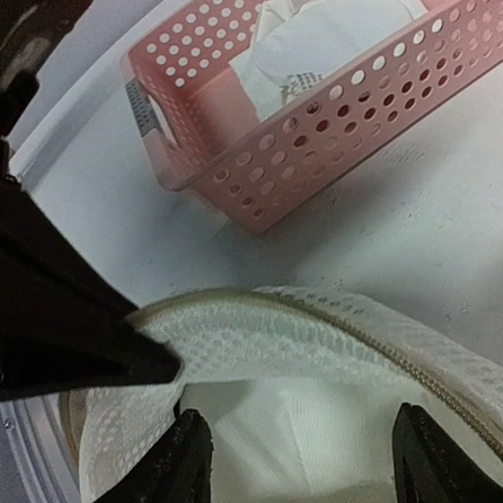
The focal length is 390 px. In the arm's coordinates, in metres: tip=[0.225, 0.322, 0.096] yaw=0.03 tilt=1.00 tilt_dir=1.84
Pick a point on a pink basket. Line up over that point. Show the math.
Pink basket: at (255, 167)
Going straight down, the gripper lands at: (367, 424)
Offset right in the image ~ -0.042 m
Offset up in the image ~ 0.128 m
Image right, in the arm's axes = (cos(yaw), sin(yaw)) = (cos(0.03), sin(0.03)) = (1.000, 0.030)
Image up, in the arm's axes = (-sin(yaw), cos(yaw)) = (-0.030, 1.000)
Move = offset right * image right + offset up * image up = -0.042 * (1.000, 0.030) + 0.128 * (-0.030, 1.000) = (-0.046, 0.127) m
Target = tip + move = (0.225, 0.322) + (-0.046, 0.127) = (0.179, 0.449) m
Length of the move = sqrt((-0.046)**2 + 0.127**2) = 0.135 m
Lined up before moving (within 0.02 m)? 0.135 >= 0.02, so no
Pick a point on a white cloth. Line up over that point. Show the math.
White cloth: at (302, 43)
Going straight down, the gripper lands at: (367, 424)
Offset right in the image ~ -0.018 m
Offset up in the image ~ 0.249 m
Image right, in the arm's axes = (cos(yaw), sin(yaw)) = (cos(0.03), sin(0.03)) = (1.000, 0.030)
Image up, in the arm's axes = (-sin(yaw), cos(yaw)) = (-0.030, 1.000)
Move = offset right * image right + offset up * image up = -0.018 * (1.000, 0.030) + 0.249 * (-0.030, 1.000) = (-0.025, 0.248) m
Target = tip + move = (0.225, 0.322) + (-0.025, 0.248) = (0.200, 0.570) m
Length of the move = sqrt((-0.025)**2 + 0.248**2) = 0.249 m
Lined up before moving (within 0.02 m)? 0.249 >= 0.02, so no
